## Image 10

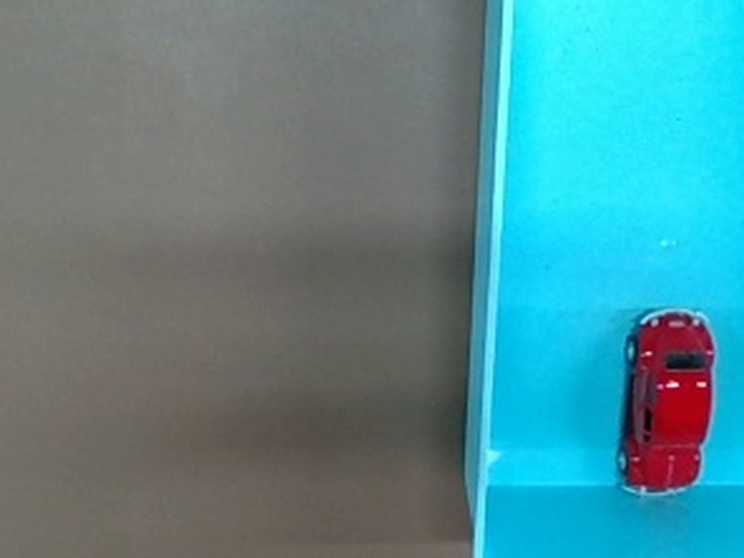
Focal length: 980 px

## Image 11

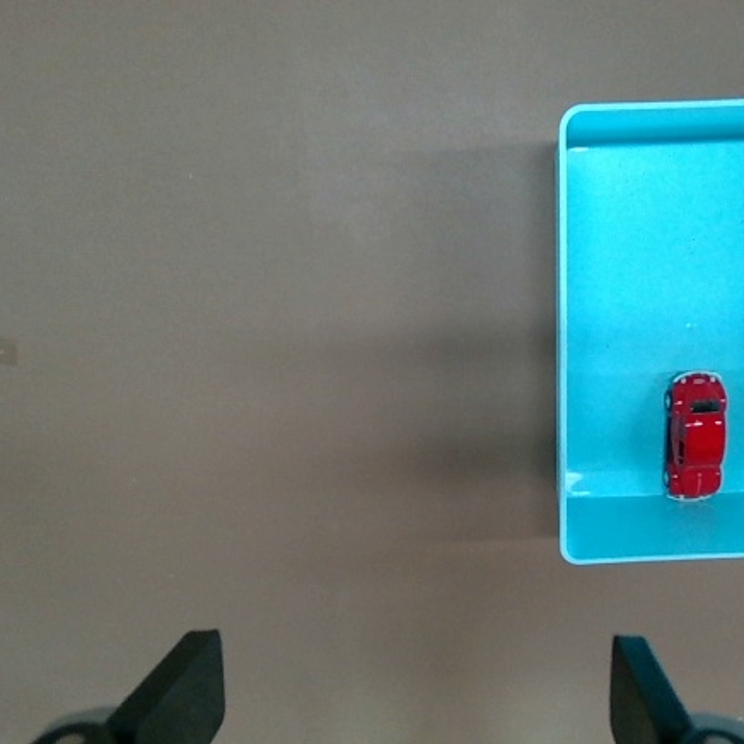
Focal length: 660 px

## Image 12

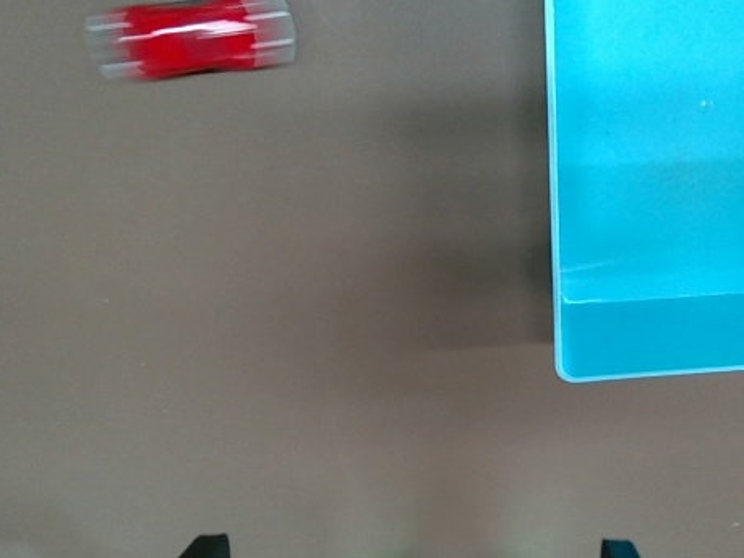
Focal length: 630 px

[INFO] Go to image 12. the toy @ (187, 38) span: 5.7 inches
